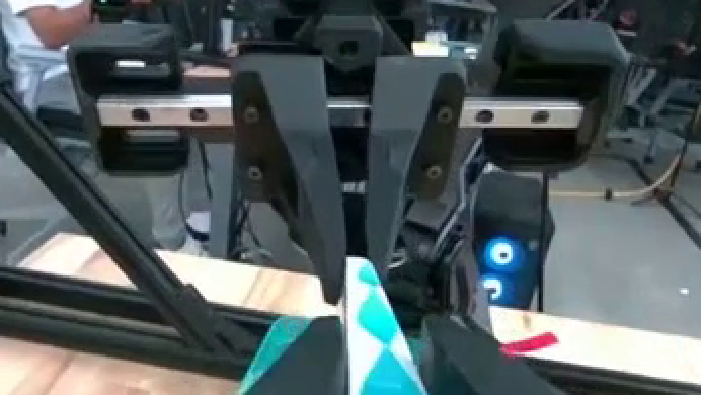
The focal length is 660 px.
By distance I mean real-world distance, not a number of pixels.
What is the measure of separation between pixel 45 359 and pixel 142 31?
1.161ft

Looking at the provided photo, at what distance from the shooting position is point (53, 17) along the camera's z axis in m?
1.79

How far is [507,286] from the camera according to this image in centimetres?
196.9

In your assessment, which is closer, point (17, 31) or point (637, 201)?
point (17, 31)

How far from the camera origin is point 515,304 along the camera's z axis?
197.7 centimetres

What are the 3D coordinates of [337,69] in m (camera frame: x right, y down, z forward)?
(-0.005, -0.043, 0.229)

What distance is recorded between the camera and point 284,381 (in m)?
0.08

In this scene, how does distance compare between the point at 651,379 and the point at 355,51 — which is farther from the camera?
the point at 651,379

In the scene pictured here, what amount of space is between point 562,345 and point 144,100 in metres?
0.49

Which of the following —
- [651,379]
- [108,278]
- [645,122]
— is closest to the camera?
[651,379]

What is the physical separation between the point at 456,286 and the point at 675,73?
11.942 feet

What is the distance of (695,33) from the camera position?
3.50 metres

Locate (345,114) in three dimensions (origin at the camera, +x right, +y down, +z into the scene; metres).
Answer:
(-0.002, -0.028, 0.231)

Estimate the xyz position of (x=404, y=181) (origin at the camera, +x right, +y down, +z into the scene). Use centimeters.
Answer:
(1.6, -0.5, 19.4)

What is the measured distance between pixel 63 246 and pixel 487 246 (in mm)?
1472

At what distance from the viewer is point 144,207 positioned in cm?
244.4

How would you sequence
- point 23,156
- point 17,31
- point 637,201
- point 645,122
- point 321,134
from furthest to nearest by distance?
point 645,122 > point 637,201 > point 17,31 > point 23,156 > point 321,134

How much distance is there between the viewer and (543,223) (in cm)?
190.8

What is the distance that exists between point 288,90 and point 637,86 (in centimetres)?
461.0

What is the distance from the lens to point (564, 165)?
0.26m

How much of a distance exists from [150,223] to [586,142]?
2.24 m

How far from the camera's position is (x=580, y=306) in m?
2.46

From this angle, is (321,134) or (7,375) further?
(7,375)
